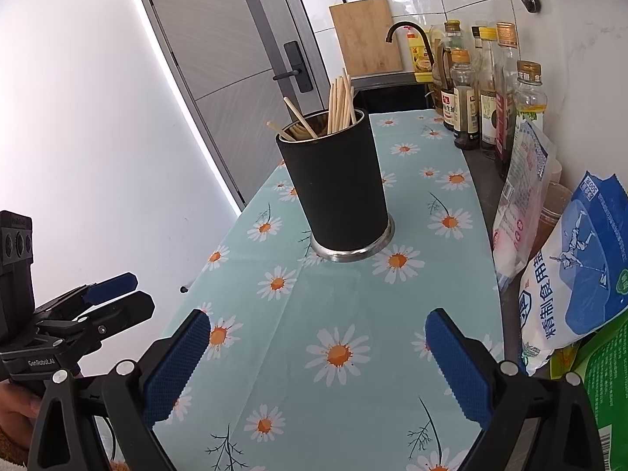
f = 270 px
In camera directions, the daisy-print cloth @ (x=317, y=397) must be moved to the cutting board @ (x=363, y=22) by 20 cm to the right, 106 cm up and 63 cm forward.
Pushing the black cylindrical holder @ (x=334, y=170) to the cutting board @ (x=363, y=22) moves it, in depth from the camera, farther
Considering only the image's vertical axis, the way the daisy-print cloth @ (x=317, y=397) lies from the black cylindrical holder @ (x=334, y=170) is down.
